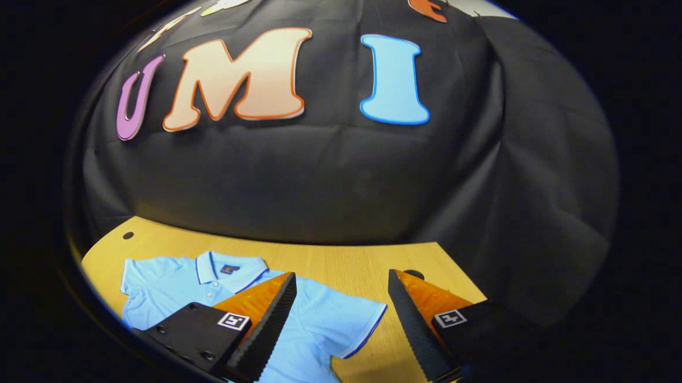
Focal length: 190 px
From this vantage point, how far off is point <432, 159> in cm? Answer: 42.1 cm
How much distance lies between point <196, 243> and point <461, 273>, point to point in cm? Answer: 67.4 cm
At which pixel can you see a light wooden table, and how far away, in cm? If it isn't there, say 'can't see it'. Answer: <343, 260>, 39.7 cm
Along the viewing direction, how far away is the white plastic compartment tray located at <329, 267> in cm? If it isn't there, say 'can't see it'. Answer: can't see it
Based on this photo, what's the distance between the sky-blue short-sleeved polo shirt located at <313, 327> and point <255, 161> in cm? If it isn't there, say 'can't see it'. Answer: 37.0 cm
